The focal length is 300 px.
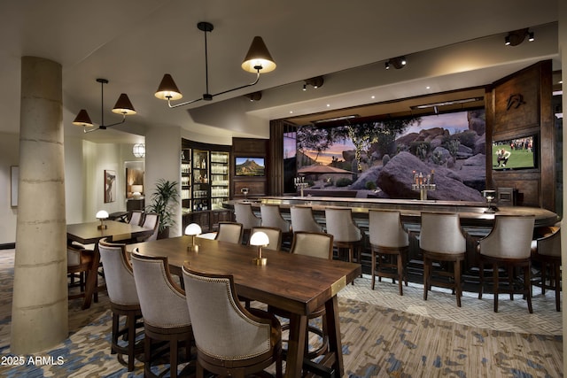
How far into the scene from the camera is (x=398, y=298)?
12.3ft

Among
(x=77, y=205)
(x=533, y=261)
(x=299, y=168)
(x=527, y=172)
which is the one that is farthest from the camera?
(x=299, y=168)

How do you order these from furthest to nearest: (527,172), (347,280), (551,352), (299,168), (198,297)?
1. (299,168)
2. (527,172)
3. (551,352)
4. (347,280)
5. (198,297)

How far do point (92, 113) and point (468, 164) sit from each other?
8740 millimetres

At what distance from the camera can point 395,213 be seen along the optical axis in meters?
3.78

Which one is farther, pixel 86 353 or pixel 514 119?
pixel 514 119

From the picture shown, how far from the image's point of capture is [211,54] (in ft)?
12.2

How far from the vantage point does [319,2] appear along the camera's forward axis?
9.15 feet

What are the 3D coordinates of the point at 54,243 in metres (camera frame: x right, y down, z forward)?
(-2.11, 0.51, 2.73)

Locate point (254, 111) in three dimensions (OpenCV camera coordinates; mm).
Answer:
(-822, -2201, 8461)

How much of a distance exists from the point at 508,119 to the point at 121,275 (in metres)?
6.72

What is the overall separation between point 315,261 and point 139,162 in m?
9.55

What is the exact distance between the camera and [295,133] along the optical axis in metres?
10.3

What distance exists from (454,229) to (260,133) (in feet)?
22.4

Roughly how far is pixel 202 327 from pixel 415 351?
1915 millimetres

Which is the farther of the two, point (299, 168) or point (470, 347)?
point (299, 168)

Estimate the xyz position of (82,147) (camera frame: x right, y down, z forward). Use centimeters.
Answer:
(-558, -116, 824)

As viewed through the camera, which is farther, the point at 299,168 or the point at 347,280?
the point at 299,168

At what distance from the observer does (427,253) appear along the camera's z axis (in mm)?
3623

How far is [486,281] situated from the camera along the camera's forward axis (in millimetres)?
3744

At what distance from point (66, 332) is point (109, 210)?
7910 millimetres

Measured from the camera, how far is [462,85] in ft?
19.9

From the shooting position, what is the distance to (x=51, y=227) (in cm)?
271
